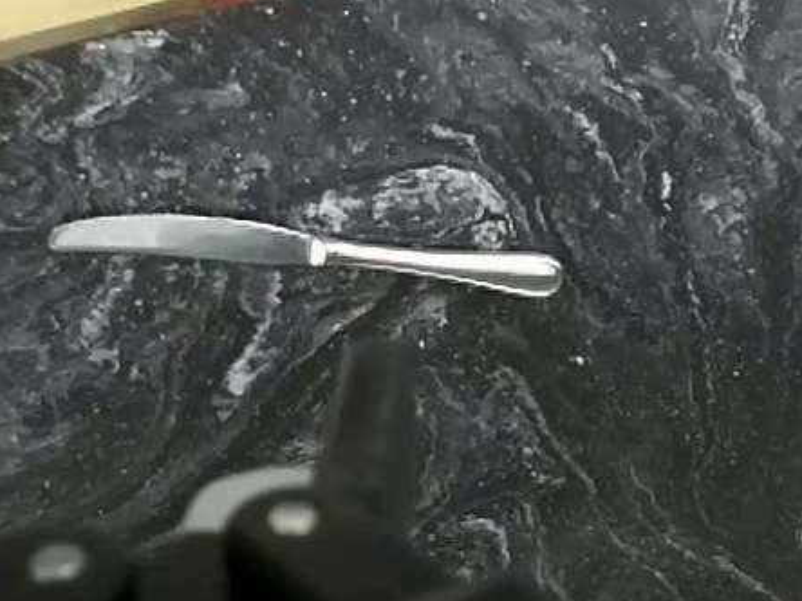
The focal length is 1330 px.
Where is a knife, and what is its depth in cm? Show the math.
Location: (127, 235)
Edges: (59, 227), (563, 275)
Size in the image = √((563 − 59)² + (275 − 227)²) = 506 px
Actual size ≈ 22.7 cm
Distance = focal length × actual size ÷ size in the image = 1330 × 22.7 ÷ 506 = 59.7 cm
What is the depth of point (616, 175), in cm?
61.0
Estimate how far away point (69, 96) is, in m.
0.554
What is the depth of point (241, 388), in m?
0.628
